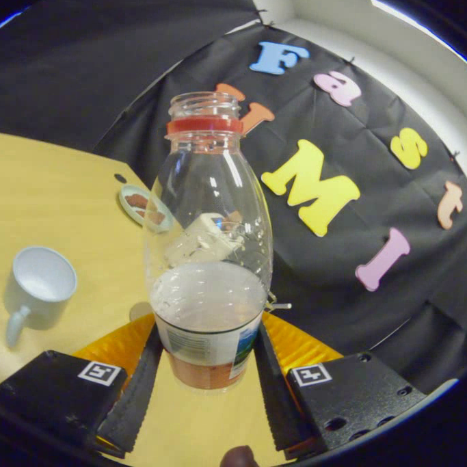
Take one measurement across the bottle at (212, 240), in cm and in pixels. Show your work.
True span ≈ 5.8 cm
Endpoints: (143, 243), (272, 238)
Span in the image = √((272 − 143)² + (243 − 238)²) = 129 px
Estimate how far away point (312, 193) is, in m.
0.79
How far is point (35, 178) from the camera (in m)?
0.47
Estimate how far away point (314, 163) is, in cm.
78.8
